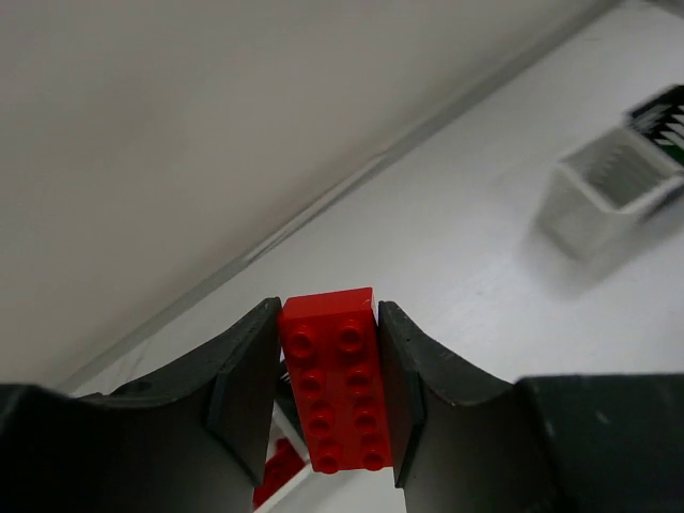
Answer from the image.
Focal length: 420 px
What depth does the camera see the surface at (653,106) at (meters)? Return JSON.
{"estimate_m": 0.424}

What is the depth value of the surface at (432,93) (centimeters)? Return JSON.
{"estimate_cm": 56.6}

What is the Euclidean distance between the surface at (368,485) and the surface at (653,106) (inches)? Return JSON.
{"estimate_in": 19.0}

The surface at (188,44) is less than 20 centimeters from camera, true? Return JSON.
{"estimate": false}

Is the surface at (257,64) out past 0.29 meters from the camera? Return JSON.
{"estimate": true}

